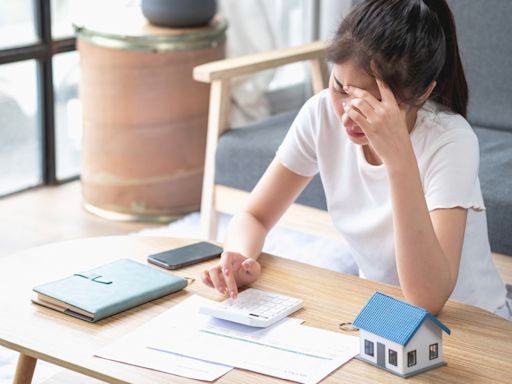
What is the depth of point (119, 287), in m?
2.75
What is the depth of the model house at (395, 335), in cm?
248.3
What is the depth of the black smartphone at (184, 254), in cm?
298.3
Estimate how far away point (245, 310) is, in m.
2.68
